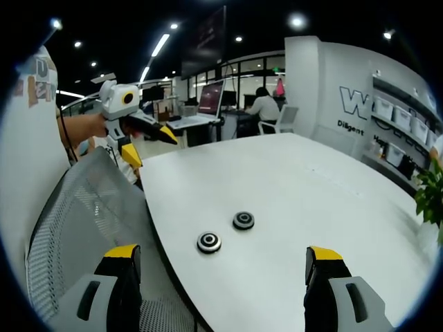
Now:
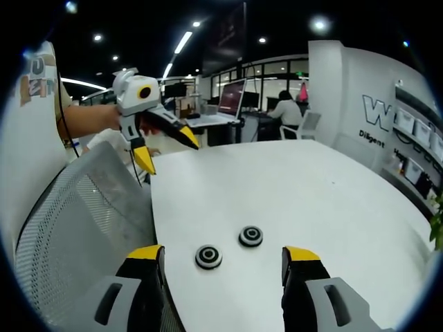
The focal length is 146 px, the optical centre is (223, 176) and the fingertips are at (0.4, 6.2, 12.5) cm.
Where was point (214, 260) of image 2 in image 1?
[214, 244]
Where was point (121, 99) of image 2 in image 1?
[107, 105]
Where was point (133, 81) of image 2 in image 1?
[117, 88]
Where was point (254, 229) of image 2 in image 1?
[246, 214]
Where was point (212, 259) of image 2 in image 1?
[213, 244]
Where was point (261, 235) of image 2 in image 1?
[253, 218]
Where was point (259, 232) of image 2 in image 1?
[251, 216]
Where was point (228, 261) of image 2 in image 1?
[226, 244]
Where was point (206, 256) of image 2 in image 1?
[207, 241]
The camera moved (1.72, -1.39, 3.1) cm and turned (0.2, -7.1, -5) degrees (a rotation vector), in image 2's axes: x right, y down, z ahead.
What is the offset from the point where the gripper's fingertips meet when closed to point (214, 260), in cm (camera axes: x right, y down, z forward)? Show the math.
In image 1: (214, 244)
Lens distortion: too large to triangulate
Depth: about 19.8 cm
Right of the camera: about -1.3 cm
Down from the camera: about 13.0 cm
From the fingertips = (right, down, depth) - fingertips = (-1.3, 13.0, 19.8) - (0.4, 6.2, 12.5) = (-1.7, 6.8, 7.3) cm
If I closed now, would that point be between the fingertips? no
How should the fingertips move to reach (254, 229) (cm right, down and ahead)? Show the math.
In image 1: (246, 214)
Lens distortion: too large to triangulate
Depth: about 25.1 cm
Right of the camera: about 5.7 cm
Down from the camera: about 9.9 cm
From the fingertips = (right, down, depth) - fingertips = (5.7, 9.9, 25.1) - (0.4, 6.2, 12.5) = (5.3, 3.7, 12.6) cm
If I closed now, would that point be between the fingertips? no
